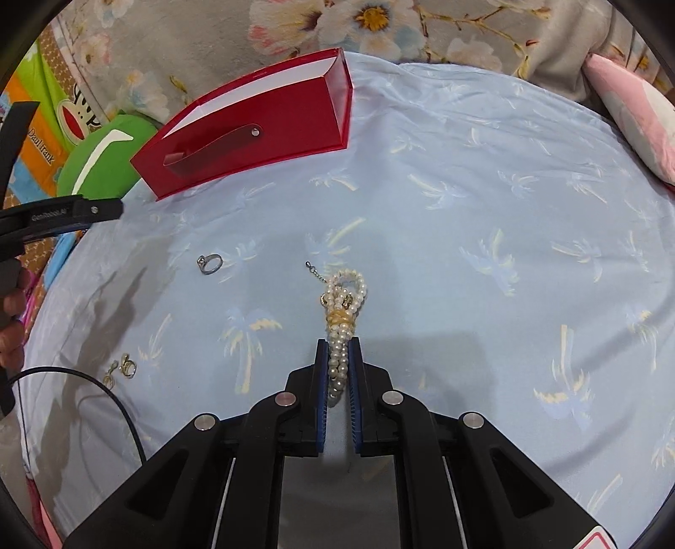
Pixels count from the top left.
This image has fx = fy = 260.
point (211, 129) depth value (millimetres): 249
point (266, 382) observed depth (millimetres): 126
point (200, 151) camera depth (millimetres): 249
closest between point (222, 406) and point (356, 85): point (222, 406)
